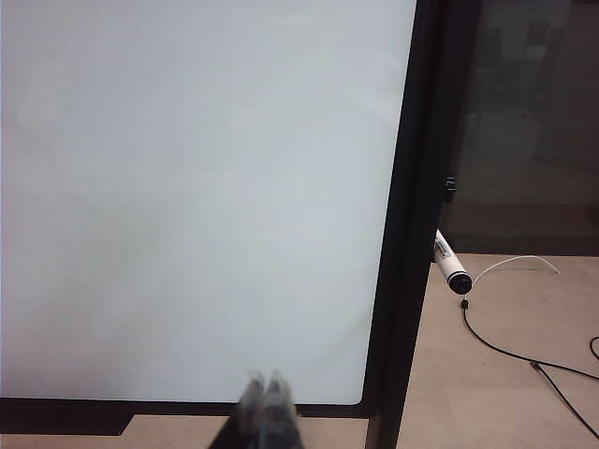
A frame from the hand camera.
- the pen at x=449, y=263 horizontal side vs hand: right
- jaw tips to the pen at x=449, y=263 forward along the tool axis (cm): 19
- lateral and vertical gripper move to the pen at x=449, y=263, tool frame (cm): right 11 and down 10
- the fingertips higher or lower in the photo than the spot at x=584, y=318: lower
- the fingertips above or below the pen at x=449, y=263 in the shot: below
